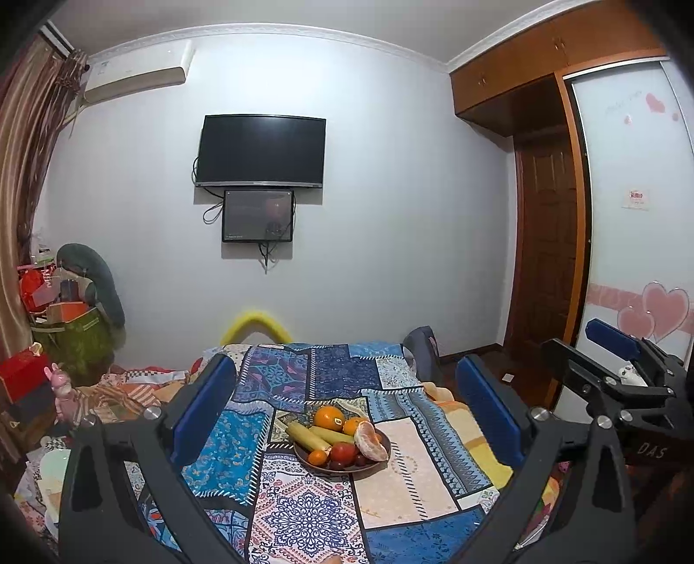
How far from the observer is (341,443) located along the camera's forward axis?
0.427 meters

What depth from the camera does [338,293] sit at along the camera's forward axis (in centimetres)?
165.0

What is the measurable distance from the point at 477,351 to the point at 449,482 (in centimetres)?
202.9

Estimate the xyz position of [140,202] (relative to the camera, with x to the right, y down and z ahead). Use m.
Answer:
(-1.216, -0.462, 1.173)

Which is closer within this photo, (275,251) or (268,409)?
(268,409)

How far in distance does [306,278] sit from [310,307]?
0.181 metres

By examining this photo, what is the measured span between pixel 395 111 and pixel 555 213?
4.732ft

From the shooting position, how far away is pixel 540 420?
0.064 m

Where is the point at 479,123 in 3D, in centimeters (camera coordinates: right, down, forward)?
(111.6, -133.0, 175.3)

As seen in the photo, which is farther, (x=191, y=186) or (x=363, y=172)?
(x=363, y=172)

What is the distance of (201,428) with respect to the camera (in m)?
0.080

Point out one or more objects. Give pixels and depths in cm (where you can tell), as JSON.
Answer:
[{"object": "patchwork quilt", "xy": [302, 512]}, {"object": "wooden door", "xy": [546, 260], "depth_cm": 168.7}, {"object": "TV", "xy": [260, 151], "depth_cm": 129.8}, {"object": "red tomato", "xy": [342, 452], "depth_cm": 41.0}]

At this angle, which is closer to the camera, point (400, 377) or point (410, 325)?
point (400, 377)

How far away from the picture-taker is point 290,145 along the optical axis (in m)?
1.345

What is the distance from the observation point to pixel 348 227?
1603 mm

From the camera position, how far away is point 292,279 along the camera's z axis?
1549mm

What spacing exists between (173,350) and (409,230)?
5.645 ft

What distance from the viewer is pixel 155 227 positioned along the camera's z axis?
4.047 ft
